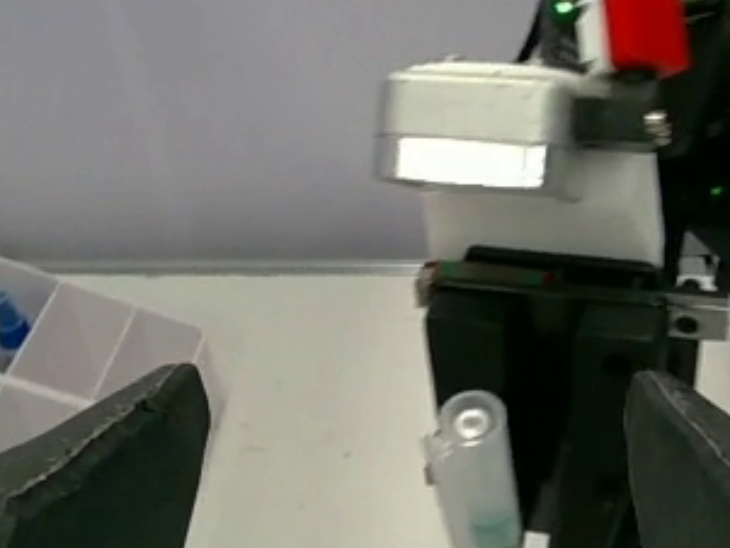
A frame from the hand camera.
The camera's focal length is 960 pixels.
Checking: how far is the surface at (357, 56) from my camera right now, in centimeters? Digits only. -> 75.9
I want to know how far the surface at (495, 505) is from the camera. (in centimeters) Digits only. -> 17.9
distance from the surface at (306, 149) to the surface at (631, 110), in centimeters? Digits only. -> 64.0
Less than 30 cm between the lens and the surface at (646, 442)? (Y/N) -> Y
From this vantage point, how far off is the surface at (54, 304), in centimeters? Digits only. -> 68.3
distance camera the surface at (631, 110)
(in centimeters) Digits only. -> 19.6
